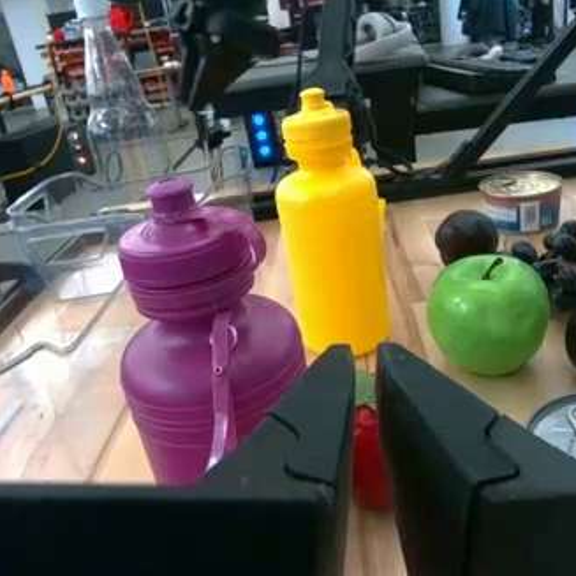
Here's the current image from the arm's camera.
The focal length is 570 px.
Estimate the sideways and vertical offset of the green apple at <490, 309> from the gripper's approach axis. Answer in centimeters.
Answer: right: 10.1 centimeters / down: 9.4 centimeters
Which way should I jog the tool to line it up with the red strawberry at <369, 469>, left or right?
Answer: right
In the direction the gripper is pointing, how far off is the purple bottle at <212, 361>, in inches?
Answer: 3.0 inches
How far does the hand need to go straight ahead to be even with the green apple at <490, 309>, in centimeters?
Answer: 23.2 centimeters
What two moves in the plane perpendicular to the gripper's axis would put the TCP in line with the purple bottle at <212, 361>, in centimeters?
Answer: left: 4.5 centimeters / down: 4.3 centimeters
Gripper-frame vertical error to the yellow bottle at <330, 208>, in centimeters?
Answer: down: 4.1 centimeters
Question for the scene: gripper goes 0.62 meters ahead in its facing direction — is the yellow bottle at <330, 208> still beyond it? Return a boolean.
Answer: false
